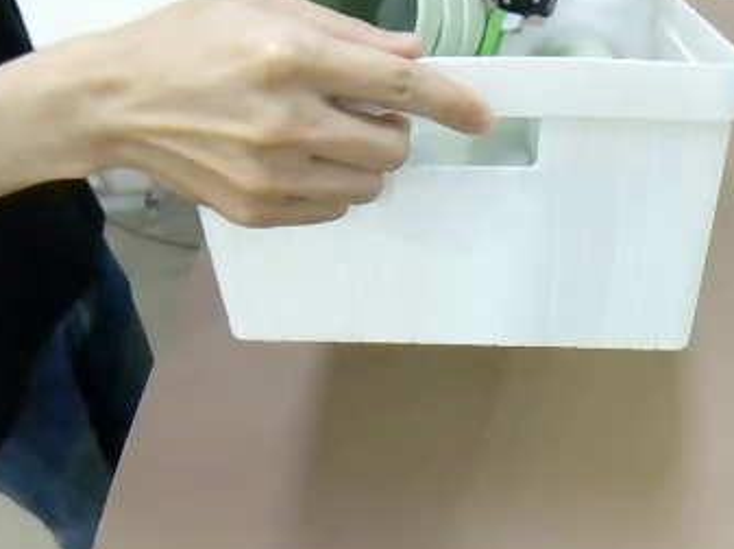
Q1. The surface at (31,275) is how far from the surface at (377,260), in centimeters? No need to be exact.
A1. ~41 cm

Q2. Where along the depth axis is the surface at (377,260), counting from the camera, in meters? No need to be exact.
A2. The camera is 0.42 m from the surface at (377,260).

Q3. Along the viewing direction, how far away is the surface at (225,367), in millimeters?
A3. Roughly 663 mm.

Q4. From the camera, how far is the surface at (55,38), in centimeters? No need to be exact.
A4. Its depth is about 124 cm.

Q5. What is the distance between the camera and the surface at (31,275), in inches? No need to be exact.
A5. Its depth is about 27 in.

